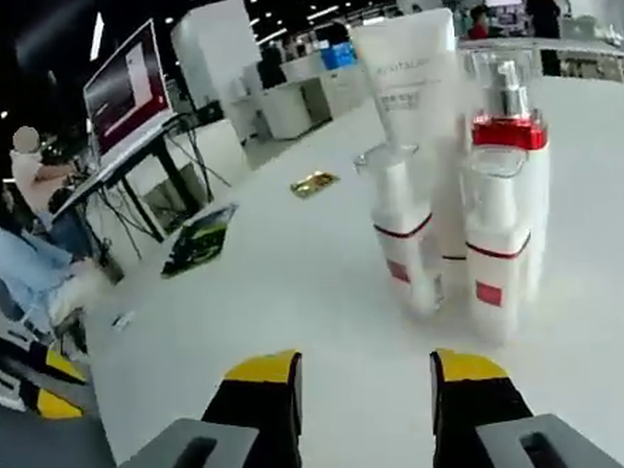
Query: which of the red collar at (510, 133) and the tall white tube at (415, 101) does the camera see from farther away
Result: the tall white tube
Query: Which has the larger distance to the camera, the small red-banded bottle at (494, 260) or the spot at pixel (377, 431)?
Result: the spot at pixel (377, 431)
Query: the spot at pixel (324, 154) or the spot at pixel (566, 58) nearer to camera
Result: the spot at pixel (324, 154)
Query: What distance is the spot at pixel (252, 44) from the camera at, in inches? Roughly is fine.
Result: 160 in
Query: I want to know how far the small red-banded bottle at (494, 260) is from the red collar at (510, 133). Report lengths in inches. Roughly is fine.
Result: 2 in
